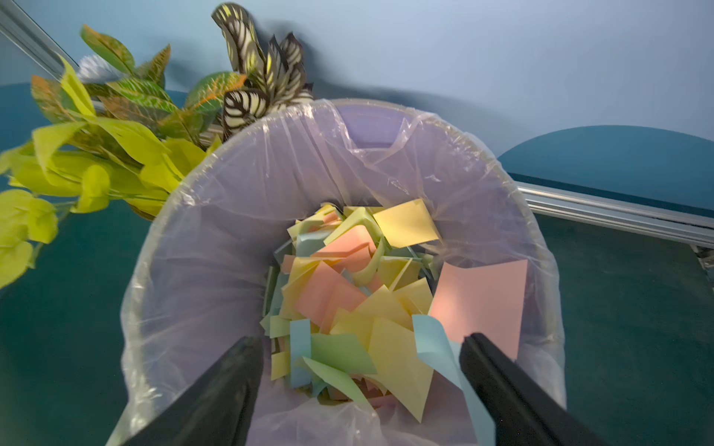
[request] Along the direction of approach, how far does the pink sticky note at <477, 302> lie ahead of the tips (cm)? Don't use digits.
[reply] six centimetres
[request] Is the pink sticky note at <477, 302> to your left, gripper-wise?
[reply] no
